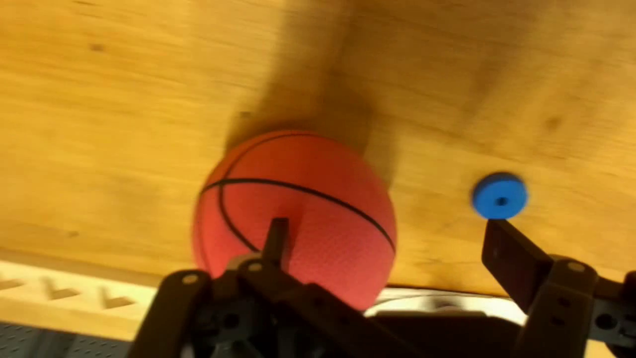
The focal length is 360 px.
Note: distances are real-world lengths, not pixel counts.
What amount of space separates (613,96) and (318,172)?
0.195 m

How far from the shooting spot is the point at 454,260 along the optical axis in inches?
12.34

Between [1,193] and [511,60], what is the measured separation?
38.5cm

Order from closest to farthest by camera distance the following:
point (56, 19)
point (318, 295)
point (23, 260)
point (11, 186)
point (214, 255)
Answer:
point (318, 295) → point (214, 255) → point (56, 19) → point (11, 186) → point (23, 260)

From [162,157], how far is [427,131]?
189 mm

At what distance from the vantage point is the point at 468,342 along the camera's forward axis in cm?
8.7

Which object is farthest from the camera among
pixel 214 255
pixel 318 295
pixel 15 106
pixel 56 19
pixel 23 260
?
pixel 23 260

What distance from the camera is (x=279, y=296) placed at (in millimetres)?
95

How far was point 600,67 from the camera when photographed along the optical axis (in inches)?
8.58

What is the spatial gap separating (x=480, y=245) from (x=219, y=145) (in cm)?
22.3

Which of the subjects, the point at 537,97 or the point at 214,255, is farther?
the point at 537,97

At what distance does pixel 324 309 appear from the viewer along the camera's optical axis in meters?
0.089

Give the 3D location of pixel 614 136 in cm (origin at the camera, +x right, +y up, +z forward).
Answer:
(19.6, 2.9, 24.3)

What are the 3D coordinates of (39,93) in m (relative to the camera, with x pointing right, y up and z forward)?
(-0.184, 0.058, 0.241)

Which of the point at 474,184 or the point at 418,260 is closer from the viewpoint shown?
the point at 474,184

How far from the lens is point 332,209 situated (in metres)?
0.175

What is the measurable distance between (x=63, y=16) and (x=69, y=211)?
15.9 centimetres

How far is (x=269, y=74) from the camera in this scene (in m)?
0.228

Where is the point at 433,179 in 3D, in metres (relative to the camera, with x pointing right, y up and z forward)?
(0.083, 0.001, 0.267)

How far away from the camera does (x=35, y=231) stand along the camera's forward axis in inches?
12.39

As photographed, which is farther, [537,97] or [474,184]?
[474,184]

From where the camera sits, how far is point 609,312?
0.111 metres

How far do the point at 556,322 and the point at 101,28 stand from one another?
0.257 m
